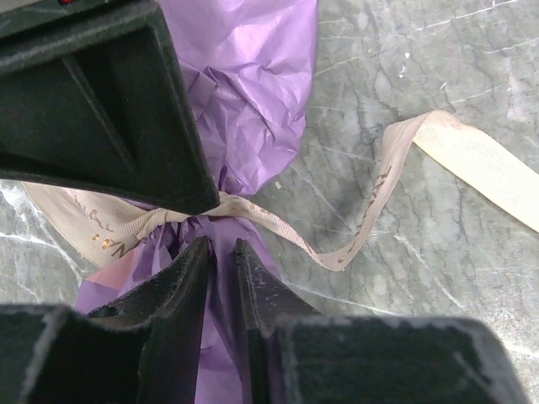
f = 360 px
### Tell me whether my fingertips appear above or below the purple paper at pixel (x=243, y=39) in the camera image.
Below.

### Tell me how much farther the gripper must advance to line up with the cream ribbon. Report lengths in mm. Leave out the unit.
24

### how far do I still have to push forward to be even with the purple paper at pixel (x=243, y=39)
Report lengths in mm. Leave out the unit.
86

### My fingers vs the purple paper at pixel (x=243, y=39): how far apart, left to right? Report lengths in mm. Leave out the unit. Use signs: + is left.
-9

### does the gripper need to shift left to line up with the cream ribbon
Yes.

